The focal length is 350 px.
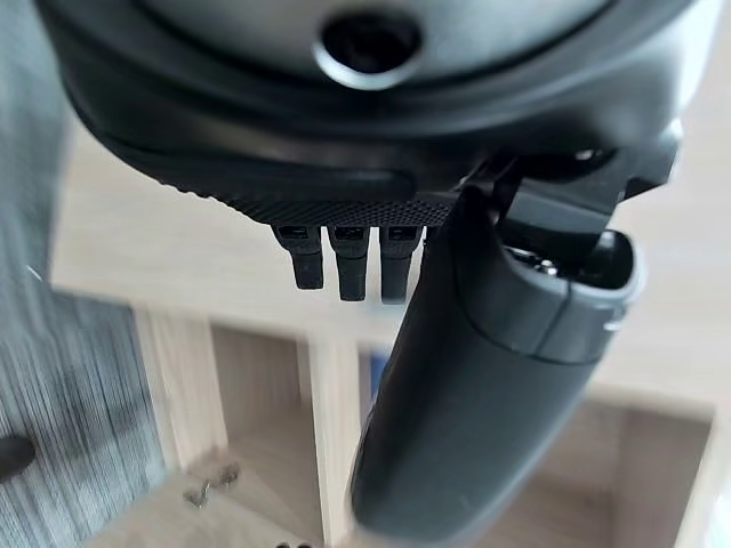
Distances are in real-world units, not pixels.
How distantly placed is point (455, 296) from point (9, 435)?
0.800 metres

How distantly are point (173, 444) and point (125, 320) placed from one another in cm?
25.9

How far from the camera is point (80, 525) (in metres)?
0.631

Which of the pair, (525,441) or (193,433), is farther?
(193,433)

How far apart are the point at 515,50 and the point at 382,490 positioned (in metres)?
0.088

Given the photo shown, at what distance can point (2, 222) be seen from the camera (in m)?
0.504

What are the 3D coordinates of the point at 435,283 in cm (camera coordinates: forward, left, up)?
(6.3, -1.0, 0.1)

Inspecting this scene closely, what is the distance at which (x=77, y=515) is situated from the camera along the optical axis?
0.624 meters

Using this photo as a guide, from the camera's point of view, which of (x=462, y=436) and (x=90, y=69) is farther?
(x=462, y=436)

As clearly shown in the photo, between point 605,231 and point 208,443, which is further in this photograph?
point 208,443

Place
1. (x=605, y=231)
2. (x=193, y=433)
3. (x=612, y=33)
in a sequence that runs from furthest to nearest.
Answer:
(x=193, y=433)
(x=605, y=231)
(x=612, y=33)

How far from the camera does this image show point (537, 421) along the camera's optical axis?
6.4cm

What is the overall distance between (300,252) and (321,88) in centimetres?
11.4

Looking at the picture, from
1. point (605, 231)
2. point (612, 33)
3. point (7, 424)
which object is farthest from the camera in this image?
point (7, 424)

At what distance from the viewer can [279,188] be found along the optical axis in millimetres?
62

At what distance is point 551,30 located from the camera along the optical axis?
4.0cm

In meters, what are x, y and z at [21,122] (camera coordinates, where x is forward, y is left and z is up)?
(0.502, 0.534, 0.244)

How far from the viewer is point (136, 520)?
61.3 cm

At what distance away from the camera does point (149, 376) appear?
0.681 metres

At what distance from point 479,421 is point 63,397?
789mm

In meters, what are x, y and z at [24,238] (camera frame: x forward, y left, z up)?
(0.527, 0.549, 0.077)

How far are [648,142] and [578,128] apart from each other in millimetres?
15

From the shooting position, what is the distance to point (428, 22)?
0.130 ft
